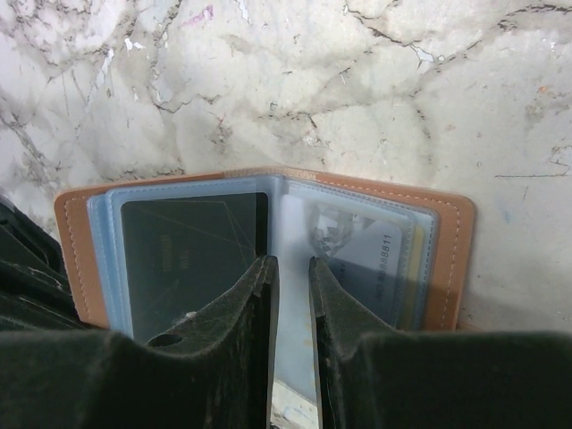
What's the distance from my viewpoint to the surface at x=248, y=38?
From the lens, the surface at x=248, y=38 is about 159 mm away.
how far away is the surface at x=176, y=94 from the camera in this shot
The surface at x=176, y=94 has a depth from the camera of 198 mm.
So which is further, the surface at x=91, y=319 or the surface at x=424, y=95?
Of the surface at x=91, y=319 and the surface at x=424, y=95, the one with the larger depth is the surface at x=91, y=319.
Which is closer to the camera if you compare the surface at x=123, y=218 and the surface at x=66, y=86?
When the surface at x=123, y=218 and the surface at x=66, y=86 are compared by distance to the camera, the closer is the surface at x=123, y=218.
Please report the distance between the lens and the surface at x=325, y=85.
The surface at x=325, y=85 has a depth from the camera of 139 mm.
